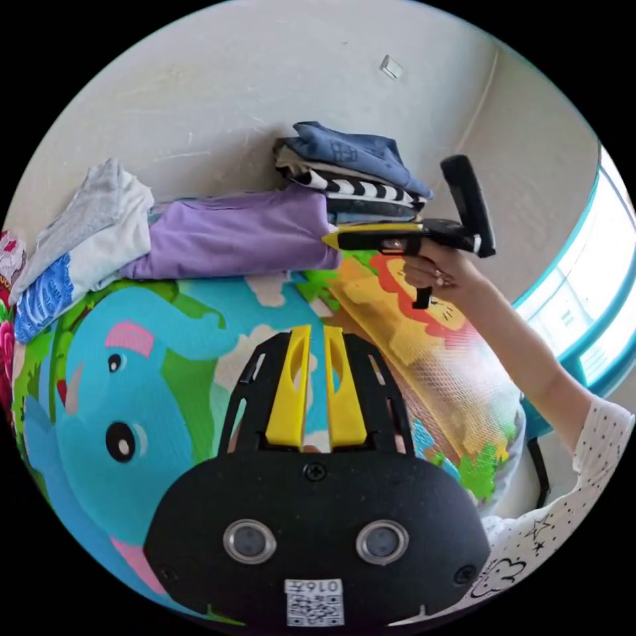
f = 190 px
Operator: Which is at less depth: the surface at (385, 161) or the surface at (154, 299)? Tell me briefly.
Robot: The surface at (154, 299), by the look of it.
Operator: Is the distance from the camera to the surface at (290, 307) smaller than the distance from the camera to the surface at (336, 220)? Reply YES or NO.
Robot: YES.
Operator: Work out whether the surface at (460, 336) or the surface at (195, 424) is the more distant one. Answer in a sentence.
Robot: The surface at (460, 336) is more distant.
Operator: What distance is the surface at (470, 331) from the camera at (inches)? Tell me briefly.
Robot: Approximately 16.8 inches.
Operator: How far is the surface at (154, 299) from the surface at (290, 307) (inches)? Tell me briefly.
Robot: 9.9 inches or so.
